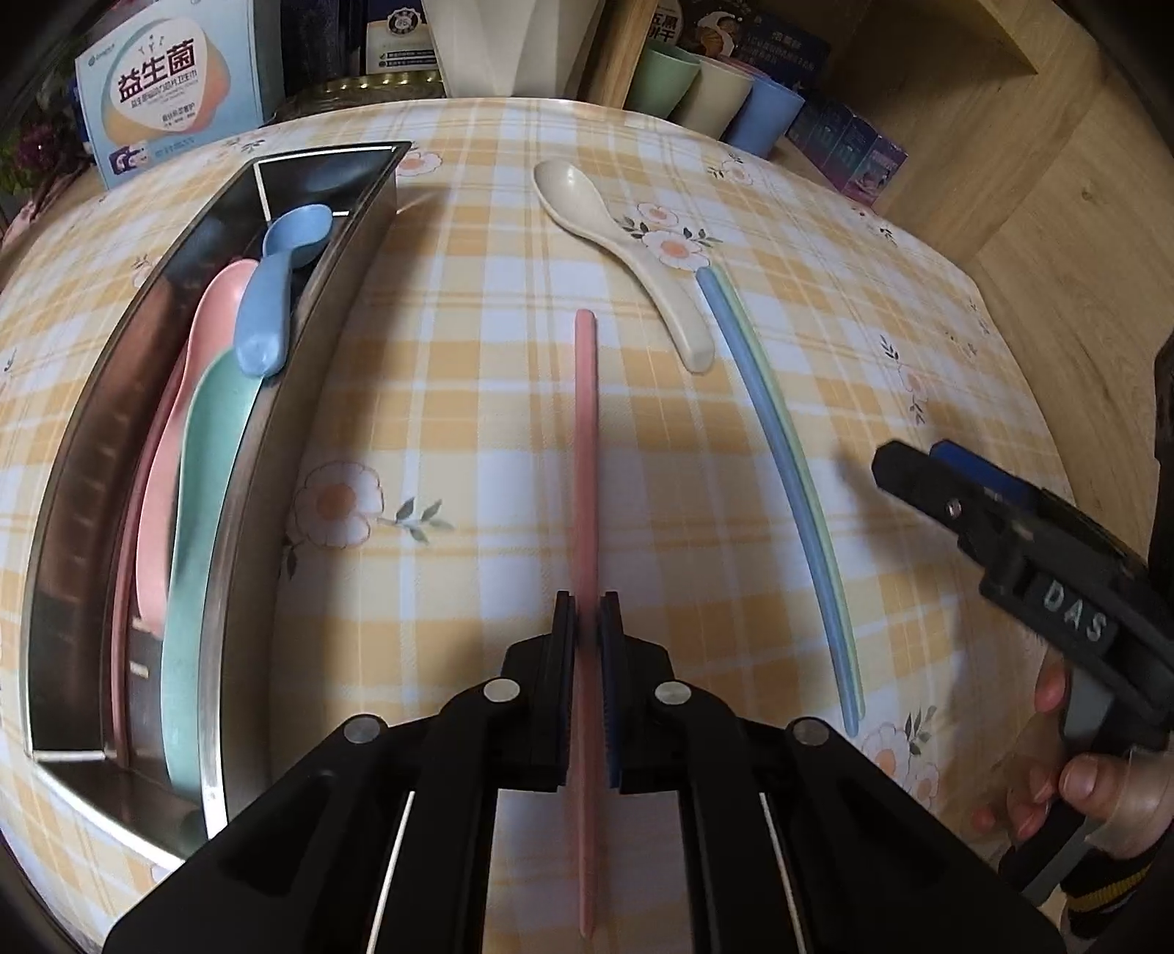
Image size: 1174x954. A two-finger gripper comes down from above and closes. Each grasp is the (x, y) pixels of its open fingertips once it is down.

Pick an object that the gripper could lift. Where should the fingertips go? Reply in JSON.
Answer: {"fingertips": [[563, 272], [645, 231]]}

